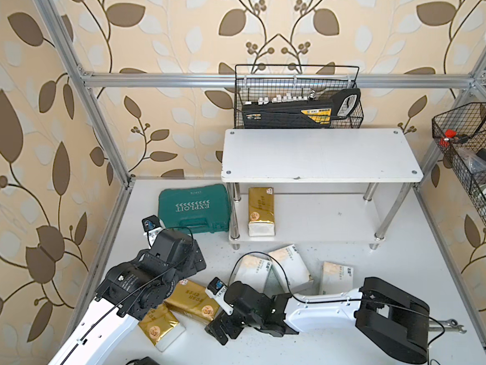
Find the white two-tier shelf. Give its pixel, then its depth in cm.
(328, 186), 123.3 cm
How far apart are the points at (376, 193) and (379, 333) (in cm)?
67.6
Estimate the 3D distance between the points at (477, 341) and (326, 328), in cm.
56.4
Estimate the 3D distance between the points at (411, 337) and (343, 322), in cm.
10.2
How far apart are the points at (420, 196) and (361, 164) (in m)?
0.608
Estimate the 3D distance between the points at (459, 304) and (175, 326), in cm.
82.1
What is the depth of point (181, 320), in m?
0.879
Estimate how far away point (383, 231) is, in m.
0.952
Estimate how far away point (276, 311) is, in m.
0.657
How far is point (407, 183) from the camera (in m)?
0.785
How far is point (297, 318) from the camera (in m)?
0.601
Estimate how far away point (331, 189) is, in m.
1.210
